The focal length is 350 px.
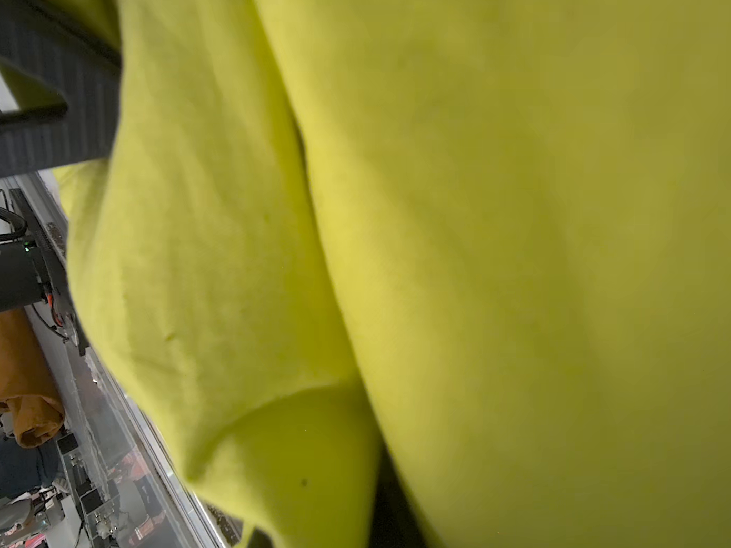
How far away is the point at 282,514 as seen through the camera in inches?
2.48

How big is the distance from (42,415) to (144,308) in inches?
31.15

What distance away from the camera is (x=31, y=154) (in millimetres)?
68

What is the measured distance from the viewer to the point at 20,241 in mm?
326

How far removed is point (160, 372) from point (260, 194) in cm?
3.6

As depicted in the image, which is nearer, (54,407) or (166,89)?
(166,89)

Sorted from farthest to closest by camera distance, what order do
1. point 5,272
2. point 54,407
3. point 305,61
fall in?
point 54,407, point 5,272, point 305,61

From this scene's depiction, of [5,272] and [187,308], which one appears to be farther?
[5,272]

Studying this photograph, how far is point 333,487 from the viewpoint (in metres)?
0.068

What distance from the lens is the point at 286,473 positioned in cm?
6.6

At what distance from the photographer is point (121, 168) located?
0.186 ft

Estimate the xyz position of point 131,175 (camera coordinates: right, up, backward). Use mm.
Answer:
(-40, 16, -56)

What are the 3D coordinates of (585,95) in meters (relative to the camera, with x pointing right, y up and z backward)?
(0.032, 0.025, -0.060)

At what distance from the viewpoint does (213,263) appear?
5.7cm

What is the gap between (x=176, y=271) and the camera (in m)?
0.056

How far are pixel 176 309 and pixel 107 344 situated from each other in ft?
0.063

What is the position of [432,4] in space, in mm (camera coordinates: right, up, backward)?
(9, 36, -53)

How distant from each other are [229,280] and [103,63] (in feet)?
0.169

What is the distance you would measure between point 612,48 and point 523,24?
0.044 ft

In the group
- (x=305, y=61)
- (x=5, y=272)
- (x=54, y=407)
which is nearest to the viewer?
(x=305, y=61)

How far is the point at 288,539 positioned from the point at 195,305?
0.141 feet

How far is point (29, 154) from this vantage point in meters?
0.068

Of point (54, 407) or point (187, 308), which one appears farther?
point (54, 407)
